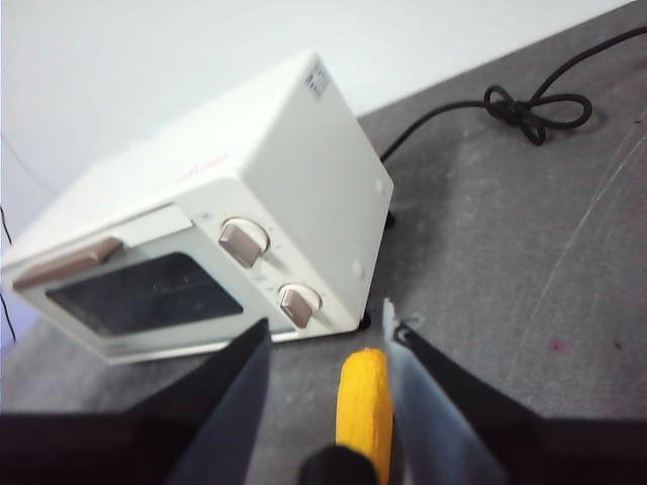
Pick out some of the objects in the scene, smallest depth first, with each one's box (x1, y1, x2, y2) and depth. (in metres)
- white toaster oven: [2, 54, 392, 363]; 0.313 m
- yellow plastic object: [336, 349, 393, 485]; 0.321 m

